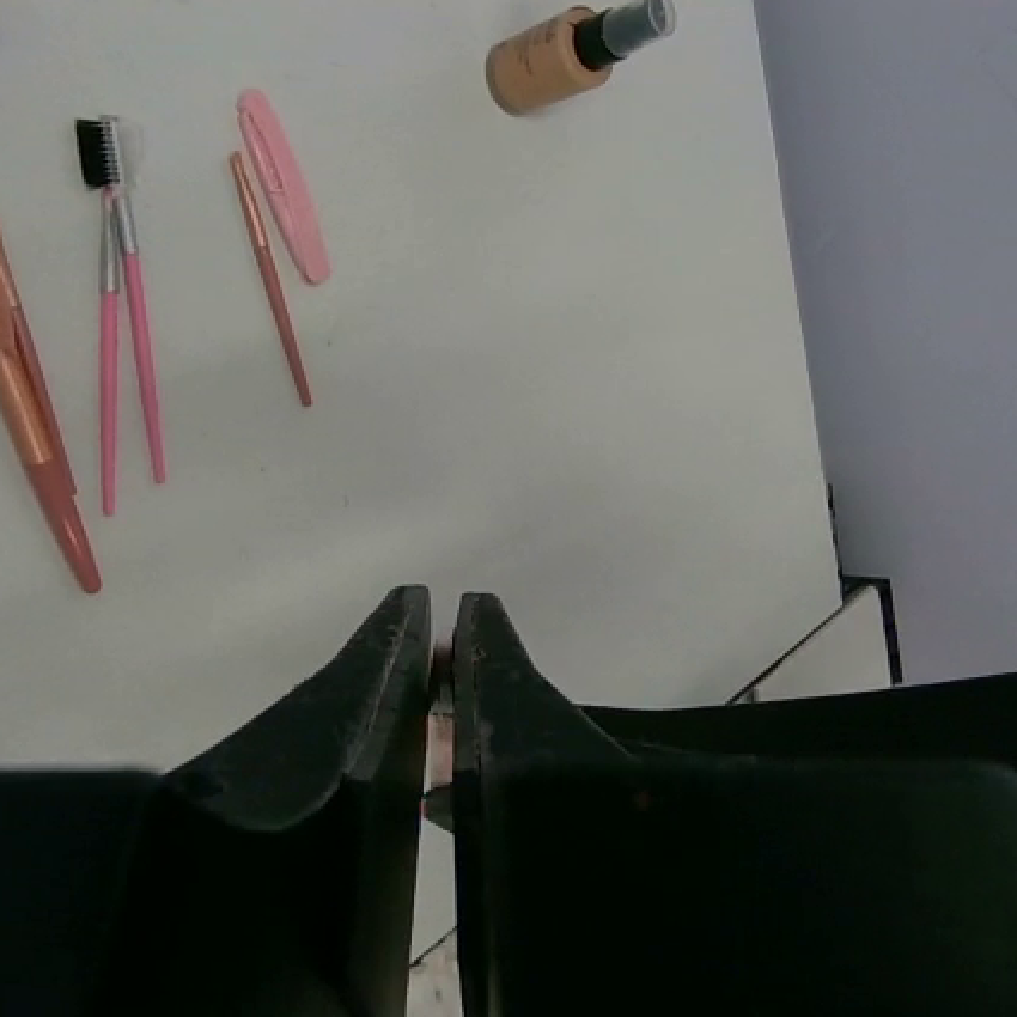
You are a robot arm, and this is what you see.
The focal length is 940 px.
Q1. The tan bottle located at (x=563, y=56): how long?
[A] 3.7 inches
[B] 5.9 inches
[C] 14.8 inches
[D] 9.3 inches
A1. A

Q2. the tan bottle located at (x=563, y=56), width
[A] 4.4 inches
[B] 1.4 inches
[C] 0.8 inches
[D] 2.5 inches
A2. B

